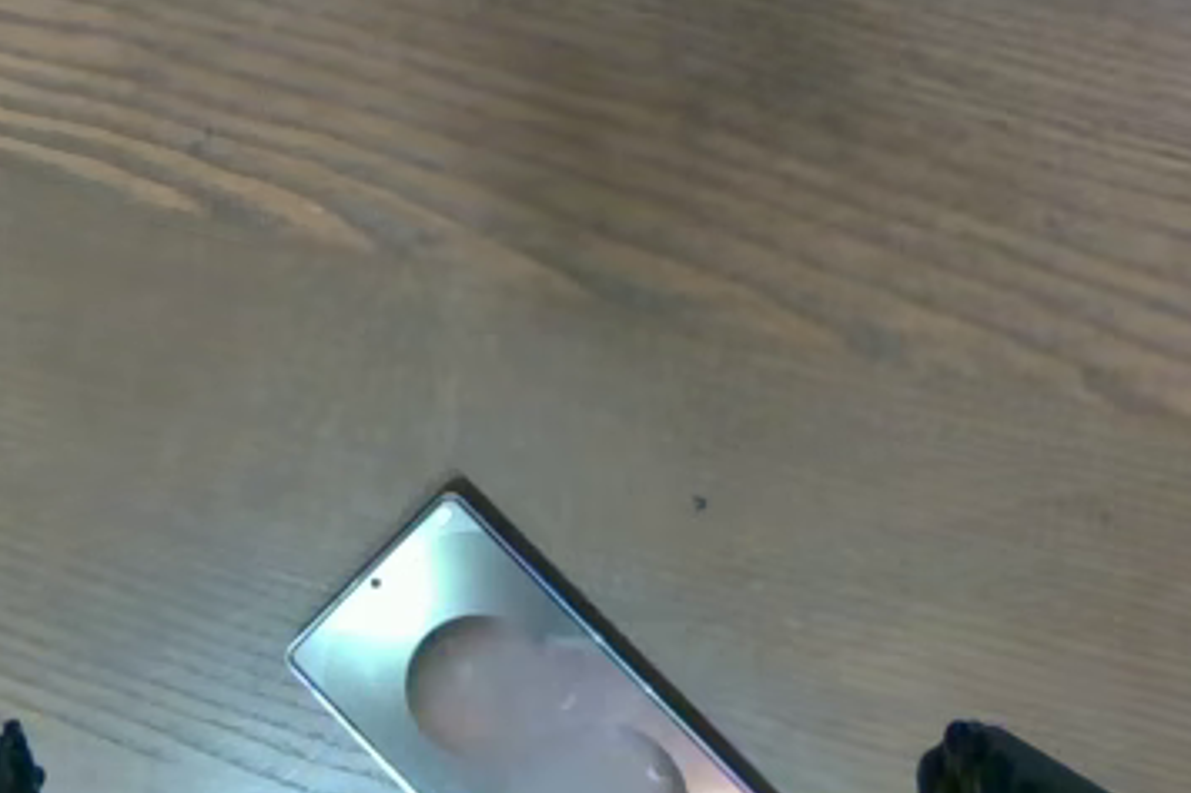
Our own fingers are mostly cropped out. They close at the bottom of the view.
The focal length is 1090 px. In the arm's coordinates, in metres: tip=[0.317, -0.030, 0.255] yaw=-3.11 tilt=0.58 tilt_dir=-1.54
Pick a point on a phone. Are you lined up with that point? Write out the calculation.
Phone: pixel (466, 667)
Where the gripper would land: (478, 609)
Gap right in the image ≈ -0.004 m
Gap up in the image ≈ -0.019 m
Image right, in the arm's axes = (cos(yaw), sin(yaw)) = (cos(-3.11), sin(-3.11)) = (-1.000, -0.032)
Image up, in the arm's axes = (-sin(yaw), cos(yaw)) = (0.032, -1.000)
Move = gap right × image right + gap up × image up = -0.004 × (-1.000, -0.032) + (-0.019) × (0.032, -1.000) = (0.003, 0.019) m
Target = tip + move = (0.317, -0.030) + (0.003, 0.019) = (0.320, -0.011) m
Length of the move = √(0.003² + 0.019²) = 0.019 m
Lined up (within 0.02 m)? 0.019 < 0.02, so yes
